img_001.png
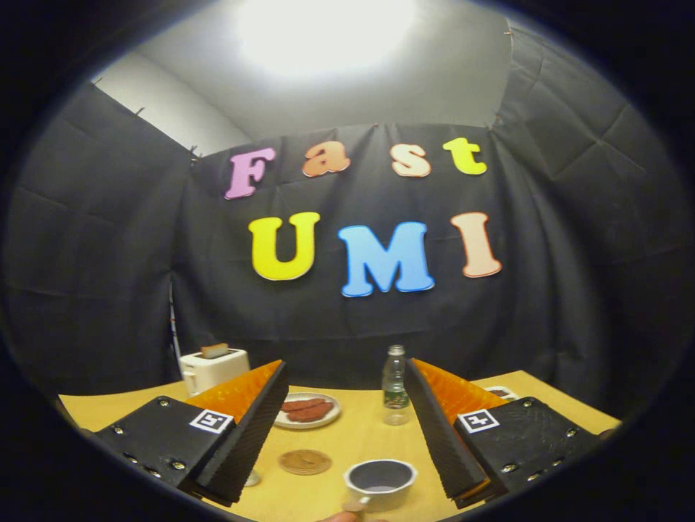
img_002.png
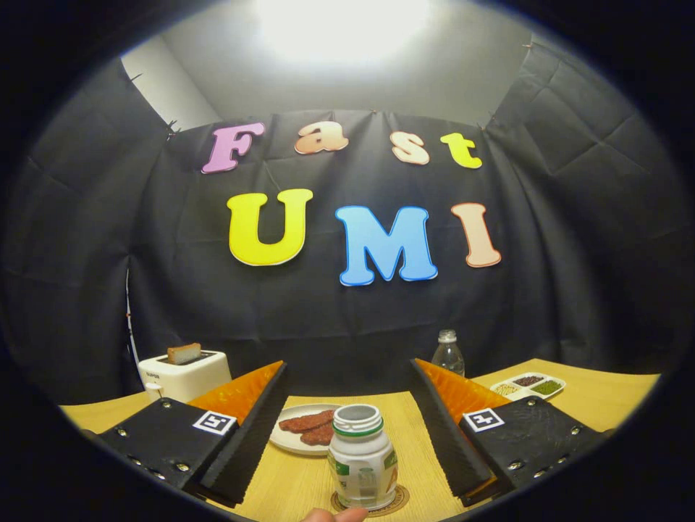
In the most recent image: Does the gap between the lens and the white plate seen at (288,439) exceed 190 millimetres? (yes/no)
Yes.

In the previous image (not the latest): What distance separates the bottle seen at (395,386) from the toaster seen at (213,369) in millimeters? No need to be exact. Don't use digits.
Four hundred twenty-three millimetres.

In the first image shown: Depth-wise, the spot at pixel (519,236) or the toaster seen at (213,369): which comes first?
The toaster seen at (213,369).

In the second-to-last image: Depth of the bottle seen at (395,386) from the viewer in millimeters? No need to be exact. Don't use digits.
Four hundred millimetres.

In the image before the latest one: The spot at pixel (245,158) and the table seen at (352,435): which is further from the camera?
The spot at pixel (245,158).

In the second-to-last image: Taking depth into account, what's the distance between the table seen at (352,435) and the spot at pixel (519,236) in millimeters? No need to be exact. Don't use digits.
Nine hundred thirty-three millimetres.

